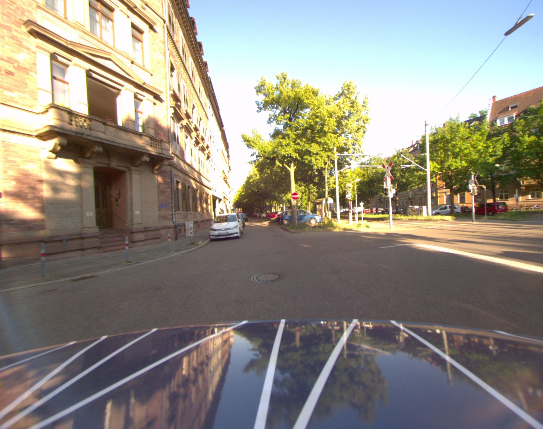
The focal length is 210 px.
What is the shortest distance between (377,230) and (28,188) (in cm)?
1768

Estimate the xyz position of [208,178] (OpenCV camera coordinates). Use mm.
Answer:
(-7289, -4253, 25730)

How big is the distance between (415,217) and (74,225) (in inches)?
1080

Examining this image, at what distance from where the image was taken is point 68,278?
266 inches

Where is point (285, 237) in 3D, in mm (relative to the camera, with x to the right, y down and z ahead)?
(948, 1429, 13585)

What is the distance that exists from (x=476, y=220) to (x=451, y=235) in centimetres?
1364

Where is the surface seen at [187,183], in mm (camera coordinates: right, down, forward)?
(-6351, -2356, 16683)

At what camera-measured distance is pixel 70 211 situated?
353 inches

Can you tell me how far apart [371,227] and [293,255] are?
11733 millimetres

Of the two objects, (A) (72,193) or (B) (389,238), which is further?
(B) (389,238)

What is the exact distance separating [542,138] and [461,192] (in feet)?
44.9

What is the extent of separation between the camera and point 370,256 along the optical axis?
22.7 ft

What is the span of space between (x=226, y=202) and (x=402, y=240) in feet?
122

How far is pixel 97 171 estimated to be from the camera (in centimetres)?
1069

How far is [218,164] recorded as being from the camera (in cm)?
3441

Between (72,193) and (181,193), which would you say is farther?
(181,193)

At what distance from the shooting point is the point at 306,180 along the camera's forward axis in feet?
92.1

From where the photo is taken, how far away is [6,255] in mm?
7592

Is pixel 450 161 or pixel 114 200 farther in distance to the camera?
pixel 450 161

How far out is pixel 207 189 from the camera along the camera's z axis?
24.4 m

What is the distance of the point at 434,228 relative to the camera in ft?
47.7

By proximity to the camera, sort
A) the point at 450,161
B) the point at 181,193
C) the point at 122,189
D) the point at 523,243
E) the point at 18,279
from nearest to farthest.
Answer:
1. the point at 18,279
2. the point at 523,243
3. the point at 122,189
4. the point at 181,193
5. the point at 450,161

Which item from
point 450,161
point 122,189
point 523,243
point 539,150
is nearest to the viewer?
point 523,243
